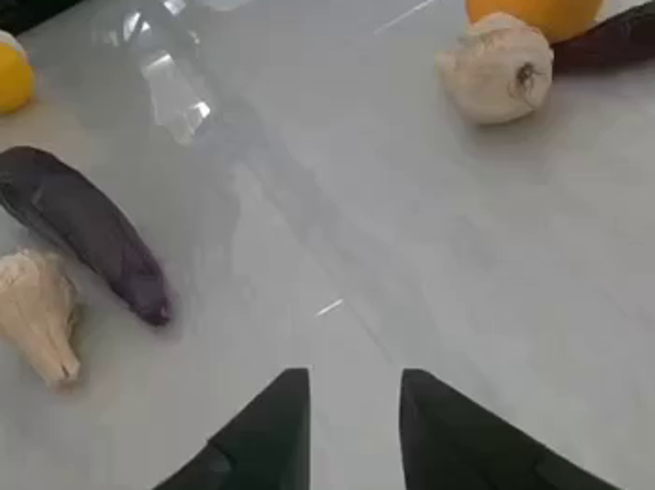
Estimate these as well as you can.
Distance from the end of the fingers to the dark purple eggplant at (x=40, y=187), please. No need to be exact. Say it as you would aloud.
Twenty-four centimetres
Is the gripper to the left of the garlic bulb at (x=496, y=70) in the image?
Yes
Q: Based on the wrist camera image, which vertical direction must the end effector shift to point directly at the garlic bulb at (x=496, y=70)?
Up
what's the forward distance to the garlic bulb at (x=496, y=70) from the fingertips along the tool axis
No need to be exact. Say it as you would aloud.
Fifteen centimetres
